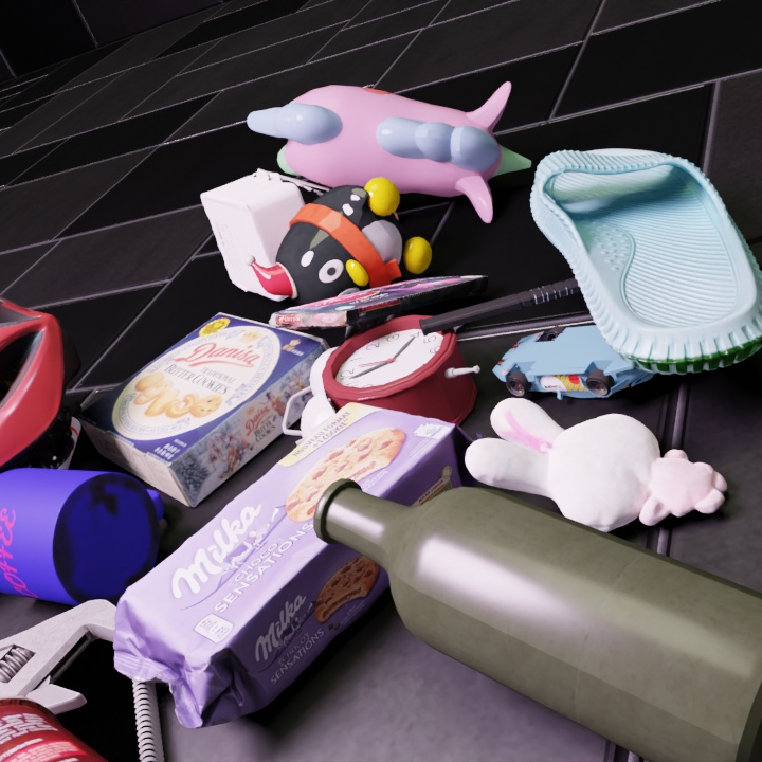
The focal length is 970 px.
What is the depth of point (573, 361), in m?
0.57
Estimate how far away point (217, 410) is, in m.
0.69
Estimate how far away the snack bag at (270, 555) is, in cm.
50.6
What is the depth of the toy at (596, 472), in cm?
49.0
